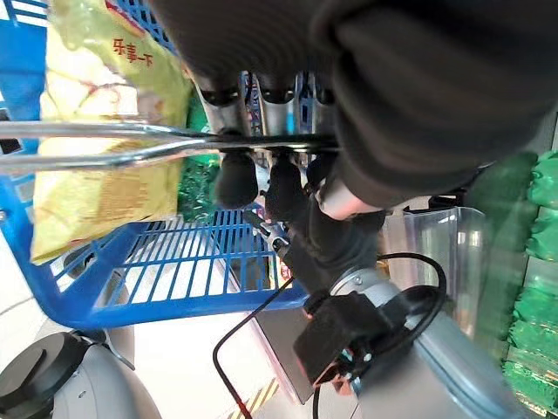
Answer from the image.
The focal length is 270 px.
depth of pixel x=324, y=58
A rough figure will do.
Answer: 6cm
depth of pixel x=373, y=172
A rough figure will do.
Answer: 7cm
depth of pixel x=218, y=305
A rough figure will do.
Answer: 28cm
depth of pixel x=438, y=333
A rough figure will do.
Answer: 12cm
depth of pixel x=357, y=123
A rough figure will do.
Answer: 6cm
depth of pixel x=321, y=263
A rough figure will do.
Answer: 17cm
